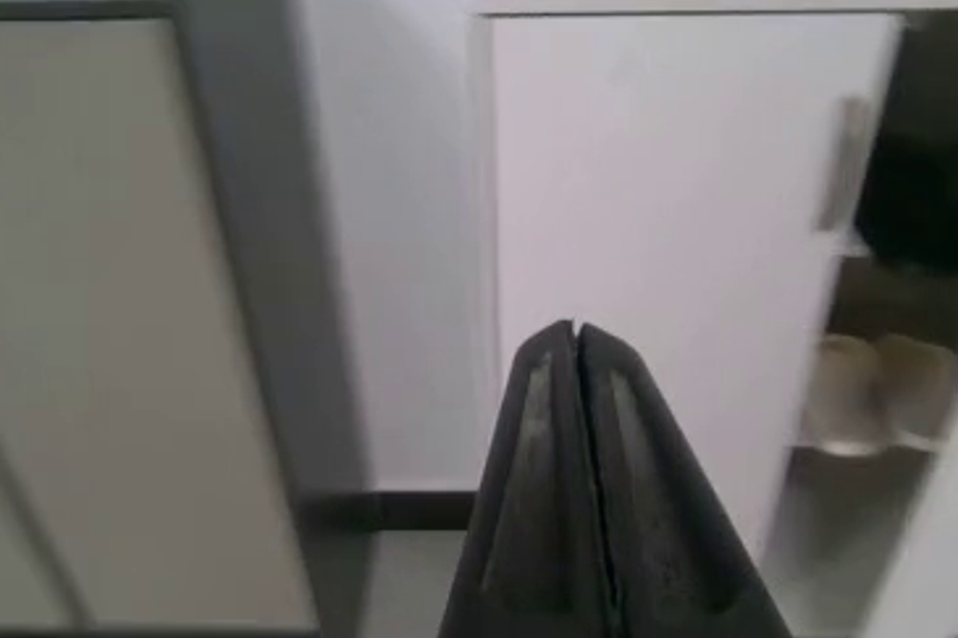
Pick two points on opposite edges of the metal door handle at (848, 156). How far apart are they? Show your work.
Physical size ≈ 9.4 cm
Edges: (835, 227), (860, 98)
Apparent size = √((860 - 835)² + (227 - 98)²) = 131 px
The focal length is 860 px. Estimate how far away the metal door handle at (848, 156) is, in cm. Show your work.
Distance from the camera = focal length · physical size / apparent size = 860 · 9.4 / 131 = 61.7 cm
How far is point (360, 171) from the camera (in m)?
0.938
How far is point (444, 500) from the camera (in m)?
1.249
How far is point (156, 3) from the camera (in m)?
0.553
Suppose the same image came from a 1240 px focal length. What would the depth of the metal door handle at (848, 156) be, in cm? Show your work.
Distance from the camera = focal length · physical size / apparent size = 1240 · 9.4 / 131 = 89.0 cm
